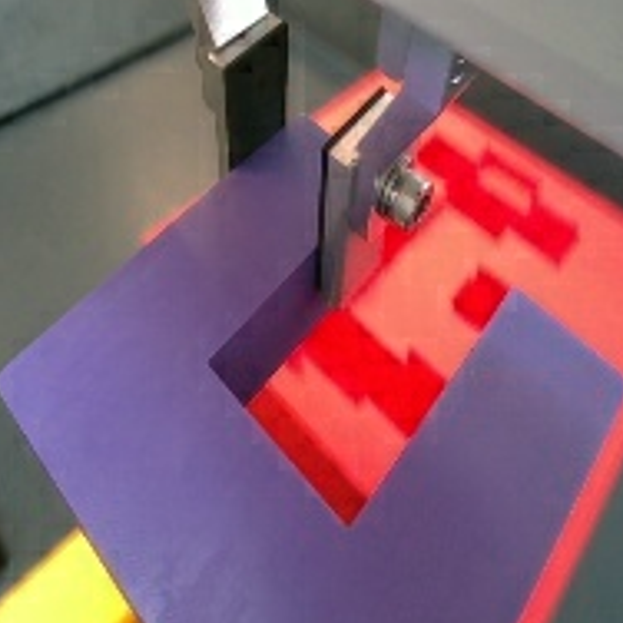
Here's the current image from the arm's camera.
**Question:** I want the one farther from the camera, the surface at column 402, row 236 or the surface at column 551, row 124.
**Answer:** the surface at column 551, row 124

**Question:** Is the surface at column 180, row 154 out past 1 meter from the camera? Write 1 for yes and 0 for no.
**Answer:** 0

**Question:** Depth check: which is nearer the camera, the surface at column 293, row 183 or the surface at column 266, row 531?
**Answer:** the surface at column 266, row 531

**Question:** So how far away from us is the surface at column 207, row 289 in this picture, in m?
**Answer:** ~0.177 meters

**Question:** The surface at column 402, row 236 to the surface at column 293, row 183, how far, in m?
**Answer:** ~0.134 meters

**Question:** Between the surface at column 372, row 111 and the surface at column 266, row 531, how far is it, in m?
**Answer:** ~0.105 meters

